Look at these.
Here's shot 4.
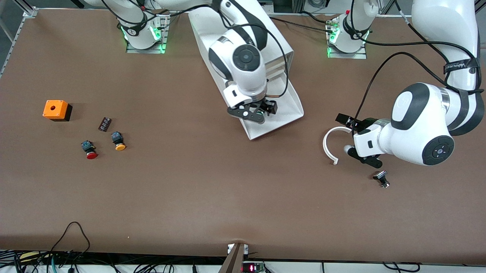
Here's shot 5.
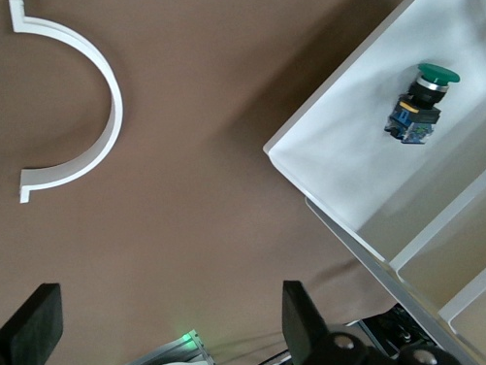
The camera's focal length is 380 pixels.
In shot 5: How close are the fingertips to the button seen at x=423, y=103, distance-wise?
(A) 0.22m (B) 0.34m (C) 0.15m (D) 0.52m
B
